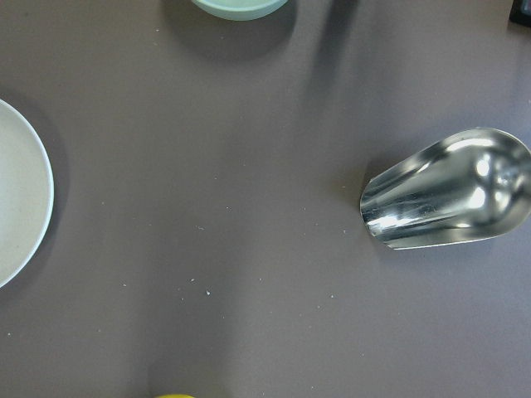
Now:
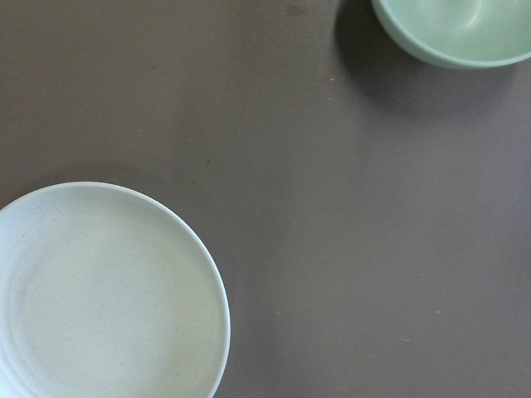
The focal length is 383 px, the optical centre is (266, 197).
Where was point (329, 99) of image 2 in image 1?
[154, 45]
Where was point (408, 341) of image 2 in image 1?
[203, 230]
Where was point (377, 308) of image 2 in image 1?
[181, 203]
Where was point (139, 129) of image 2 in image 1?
[10, 58]
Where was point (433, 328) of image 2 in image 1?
[223, 221]
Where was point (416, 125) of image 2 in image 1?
[217, 67]
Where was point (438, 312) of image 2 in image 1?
[227, 208]
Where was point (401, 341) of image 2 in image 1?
[198, 229]
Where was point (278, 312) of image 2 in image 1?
[103, 202]
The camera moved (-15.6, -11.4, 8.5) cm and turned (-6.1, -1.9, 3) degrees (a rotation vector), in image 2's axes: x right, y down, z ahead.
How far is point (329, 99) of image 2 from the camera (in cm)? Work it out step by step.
In image 1: (154, 45)
Lens distortion: small
With the camera's turn undone = (154, 45) rotated by (6.1, 1.9, -3) degrees = (153, 3)
Shift in x = 153 - 329 = -176 px
Pixels from centre = 153 - 266 = -113 px
Depth = (focal length * move right - pixels from centre * move ahead) / shift = (383 * (-15.6) - (-113) * 8.5) / (-176) = (-5974.8 - (-960.5)) / (-176) = -5014.3 / (-176) = 28.5 cm
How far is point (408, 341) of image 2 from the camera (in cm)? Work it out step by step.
In image 1: (203, 230)
Lens distortion: small
With the camera's turn undone = (203, 230) rotated by (6.1, 1.9, -3) degrees = (217, 192)
Shift in x = 217 - 408 = -191 px
Pixels from centre = 217 - 266 = -49 px
Depth = (focal length * move right - pixels from centre * move ahead) / shift = (383 * (-15.6) - (-49) * 8.5) / (-191) = (-5974.8 - (-416.5)) / (-191) = -5558.3 / (-191) = 29.1 cm
